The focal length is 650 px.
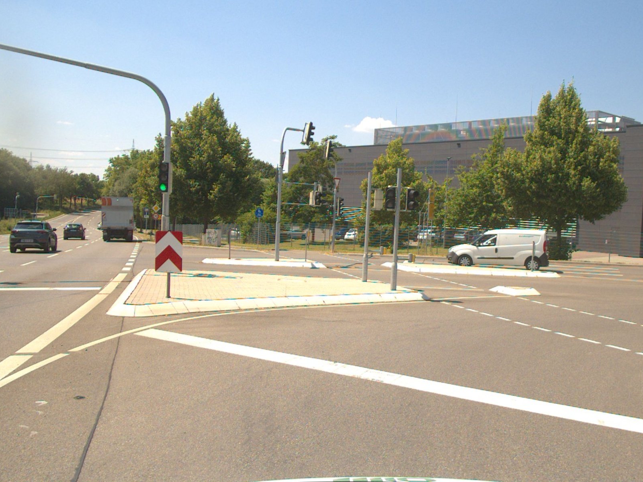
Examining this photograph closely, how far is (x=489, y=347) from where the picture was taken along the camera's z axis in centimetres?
953

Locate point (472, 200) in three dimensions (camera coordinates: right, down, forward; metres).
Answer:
(11.64, -3.01, 49.56)

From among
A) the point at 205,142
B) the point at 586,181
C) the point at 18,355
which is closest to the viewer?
the point at 18,355

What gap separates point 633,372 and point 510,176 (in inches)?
1216

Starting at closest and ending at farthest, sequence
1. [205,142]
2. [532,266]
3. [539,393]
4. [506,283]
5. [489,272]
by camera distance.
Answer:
[539,393], [506,283], [489,272], [532,266], [205,142]

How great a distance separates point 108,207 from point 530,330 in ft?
157

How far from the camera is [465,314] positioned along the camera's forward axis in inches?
552

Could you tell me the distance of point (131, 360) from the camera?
7.56 meters

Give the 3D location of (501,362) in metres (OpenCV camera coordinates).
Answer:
(2.27, 1.47, 8.12)

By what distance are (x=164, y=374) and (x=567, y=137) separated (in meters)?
34.6

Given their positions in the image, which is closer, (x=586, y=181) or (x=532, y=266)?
(x=532, y=266)

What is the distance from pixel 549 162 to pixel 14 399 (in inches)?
1367

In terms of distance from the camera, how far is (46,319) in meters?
10.6

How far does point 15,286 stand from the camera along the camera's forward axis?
1599 centimetres

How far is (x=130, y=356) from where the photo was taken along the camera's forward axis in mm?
7881

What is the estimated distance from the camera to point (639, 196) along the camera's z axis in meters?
58.4

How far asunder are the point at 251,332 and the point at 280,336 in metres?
0.53

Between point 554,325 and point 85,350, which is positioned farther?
point 554,325

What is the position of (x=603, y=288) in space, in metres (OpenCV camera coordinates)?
(9.76, 1.59, 22.11)

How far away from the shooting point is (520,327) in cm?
1230

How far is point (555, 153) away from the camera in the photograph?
3574 centimetres

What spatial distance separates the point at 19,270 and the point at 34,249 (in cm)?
1161

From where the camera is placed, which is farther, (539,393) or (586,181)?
(586,181)
